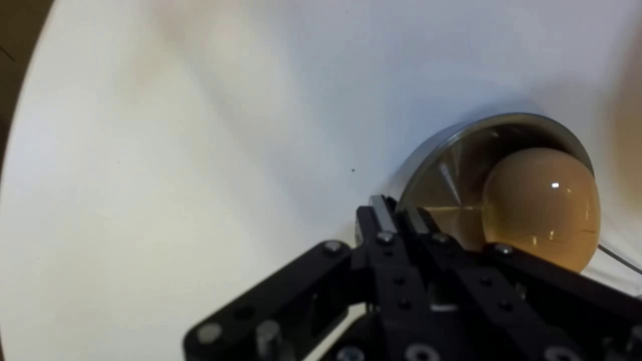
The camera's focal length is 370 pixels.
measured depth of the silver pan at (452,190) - 7 inches
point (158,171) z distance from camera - 8 inches
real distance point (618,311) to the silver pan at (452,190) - 3 inches
